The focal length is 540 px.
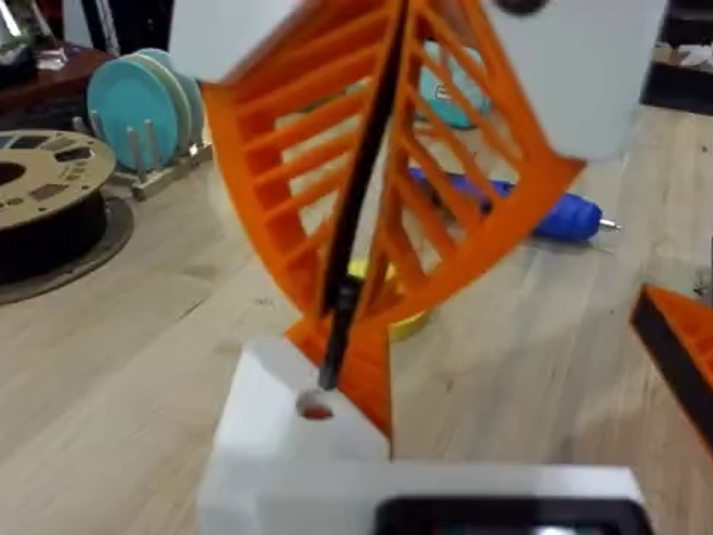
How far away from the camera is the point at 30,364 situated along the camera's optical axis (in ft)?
1.280

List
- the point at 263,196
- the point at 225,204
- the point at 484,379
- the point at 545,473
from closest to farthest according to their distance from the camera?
the point at 545,473, the point at 263,196, the point at 484,379, the point at 225,204

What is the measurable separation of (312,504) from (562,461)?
282 millimetres

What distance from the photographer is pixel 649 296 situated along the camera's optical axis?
158 millimetres

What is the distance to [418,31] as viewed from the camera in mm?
122

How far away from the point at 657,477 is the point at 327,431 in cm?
29.2

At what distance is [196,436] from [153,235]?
0.247 m

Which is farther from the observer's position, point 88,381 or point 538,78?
point 88,381

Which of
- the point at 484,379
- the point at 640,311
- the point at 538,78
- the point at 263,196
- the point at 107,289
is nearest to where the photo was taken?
the point at 538,78

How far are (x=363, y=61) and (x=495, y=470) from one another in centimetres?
9.5

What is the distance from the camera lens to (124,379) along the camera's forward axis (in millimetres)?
378

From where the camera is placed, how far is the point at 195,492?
309 millimetres

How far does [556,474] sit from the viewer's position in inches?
3.30

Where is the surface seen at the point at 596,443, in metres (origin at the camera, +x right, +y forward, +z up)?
(0.151, 0.332, -0.111)

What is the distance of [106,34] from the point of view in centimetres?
258.0

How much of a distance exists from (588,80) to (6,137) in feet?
1.931

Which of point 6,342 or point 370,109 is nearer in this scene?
point 370,109

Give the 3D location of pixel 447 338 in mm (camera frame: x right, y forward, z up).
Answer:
(70, 411, -54)

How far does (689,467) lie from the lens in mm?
317

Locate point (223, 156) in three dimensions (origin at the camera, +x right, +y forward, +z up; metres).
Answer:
(-0.034, 0.143, 0.029)

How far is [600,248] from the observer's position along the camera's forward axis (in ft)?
1.681

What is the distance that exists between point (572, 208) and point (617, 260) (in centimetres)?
6.5

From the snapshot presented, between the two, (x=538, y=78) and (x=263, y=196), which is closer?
(x=538, y=78)
